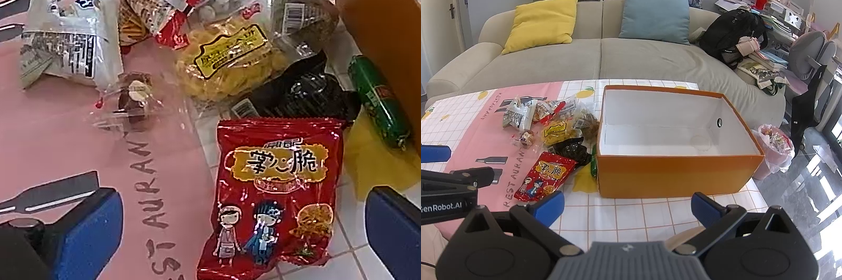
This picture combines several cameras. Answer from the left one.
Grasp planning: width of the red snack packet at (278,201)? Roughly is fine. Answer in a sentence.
The breadth of the red snack packet at (278,201) is about 8 cm.
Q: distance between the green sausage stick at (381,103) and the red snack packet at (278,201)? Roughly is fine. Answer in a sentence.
The 3D distance between the green sausage stick at (381,103) and the red snack packet at (278,201) comes to 11 cm.
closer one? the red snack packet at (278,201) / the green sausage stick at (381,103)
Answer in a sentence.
Of the red snack packet at (278,201) and the green sausage stick at (381,103), the camera is closer to the red snack packet.
